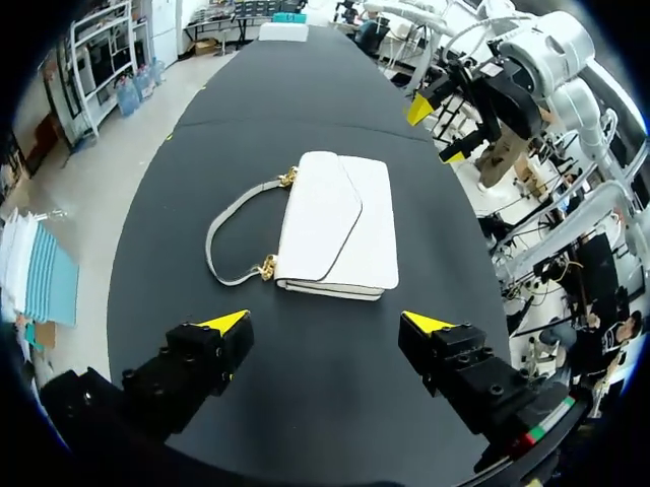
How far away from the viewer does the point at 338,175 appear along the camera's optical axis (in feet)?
0.955

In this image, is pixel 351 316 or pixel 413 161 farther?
pixel 413 161

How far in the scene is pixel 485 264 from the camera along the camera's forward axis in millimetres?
352

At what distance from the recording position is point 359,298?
0.274 m

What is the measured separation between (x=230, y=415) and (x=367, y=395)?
17.5 centimetres

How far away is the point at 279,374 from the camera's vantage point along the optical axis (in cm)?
21.7

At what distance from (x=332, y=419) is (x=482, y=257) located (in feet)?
1.324

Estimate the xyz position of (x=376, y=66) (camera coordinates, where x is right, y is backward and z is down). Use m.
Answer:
(0.273, -0.833, -0.929)

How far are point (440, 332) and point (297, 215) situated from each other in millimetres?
209

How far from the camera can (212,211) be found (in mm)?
296

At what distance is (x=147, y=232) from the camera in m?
0.257

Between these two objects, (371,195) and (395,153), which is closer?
(371,195)

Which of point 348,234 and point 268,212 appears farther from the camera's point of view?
point 268,212

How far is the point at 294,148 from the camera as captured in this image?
15.19 inches

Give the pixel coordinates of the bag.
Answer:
(335, 223)

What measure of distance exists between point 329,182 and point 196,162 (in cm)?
26.1

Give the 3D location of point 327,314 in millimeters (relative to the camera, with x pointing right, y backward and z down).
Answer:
(4, -262, 92)

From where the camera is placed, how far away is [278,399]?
20.2 centimetres
